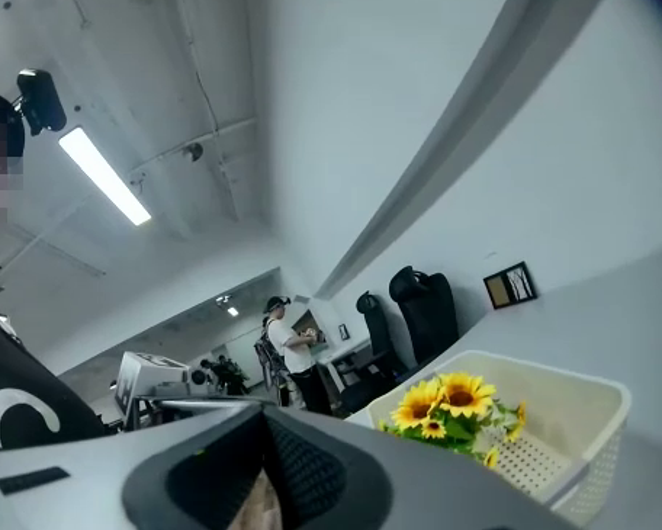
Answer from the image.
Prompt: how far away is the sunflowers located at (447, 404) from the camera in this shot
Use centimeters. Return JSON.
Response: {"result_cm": 25.6}

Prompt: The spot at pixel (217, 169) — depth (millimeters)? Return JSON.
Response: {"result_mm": 2134}

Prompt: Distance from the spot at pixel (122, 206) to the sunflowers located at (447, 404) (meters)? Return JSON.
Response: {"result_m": 2.217}

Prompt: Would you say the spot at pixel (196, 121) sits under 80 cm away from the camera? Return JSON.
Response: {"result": false}

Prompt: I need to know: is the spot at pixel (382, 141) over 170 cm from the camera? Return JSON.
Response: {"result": false}

